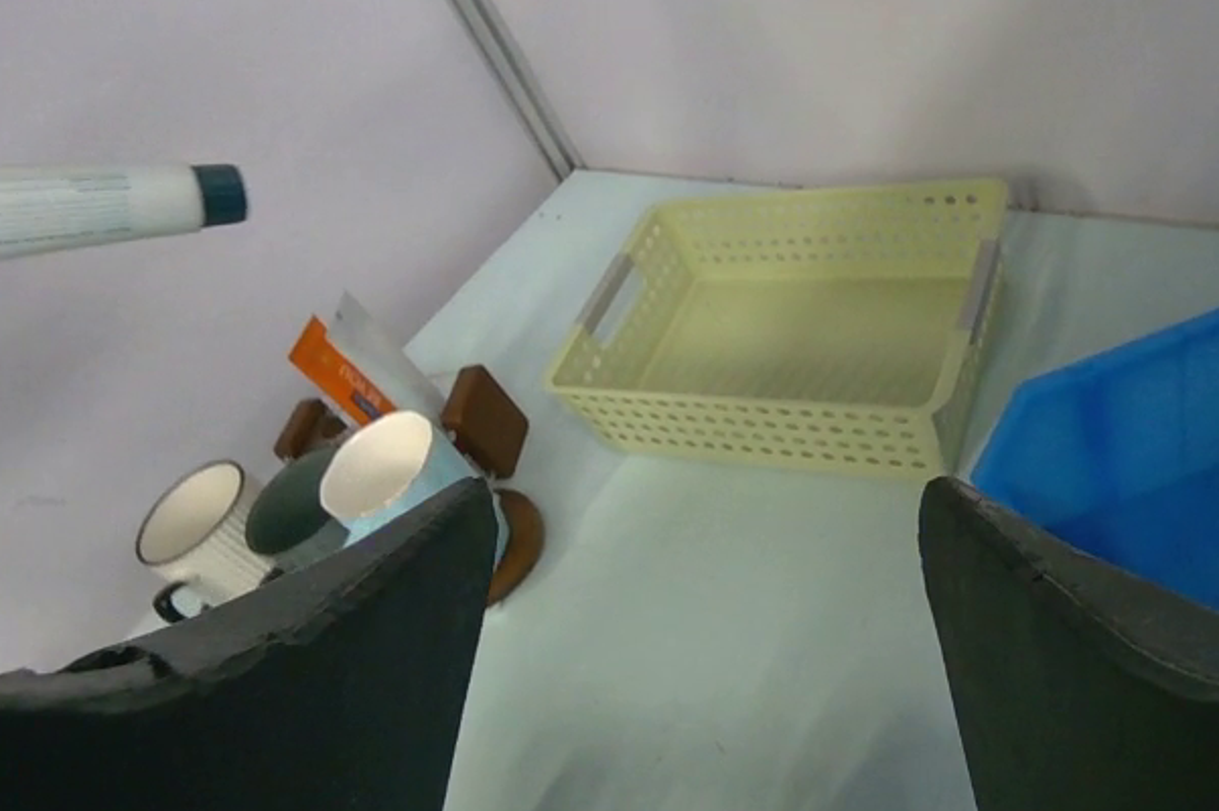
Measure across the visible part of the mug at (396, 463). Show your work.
Actual span: about 8.8 cm
Edge pixels: (322, 504), (445, 437)
Span in the image = sqrt((445 - 322)^2 + (504 - 437)^2) = 140 px
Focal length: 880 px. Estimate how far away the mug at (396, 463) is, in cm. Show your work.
Distance = focal length * actual span / span in the image = 880 * 8.8 / 140 = 55.3 cm
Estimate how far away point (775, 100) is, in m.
0.774
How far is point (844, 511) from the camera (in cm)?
55.4
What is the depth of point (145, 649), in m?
0.076
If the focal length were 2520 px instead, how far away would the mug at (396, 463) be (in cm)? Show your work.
Distance = focal length * actual span / span in the image = 2520 * 8.8 / 140 = 158.4 cm
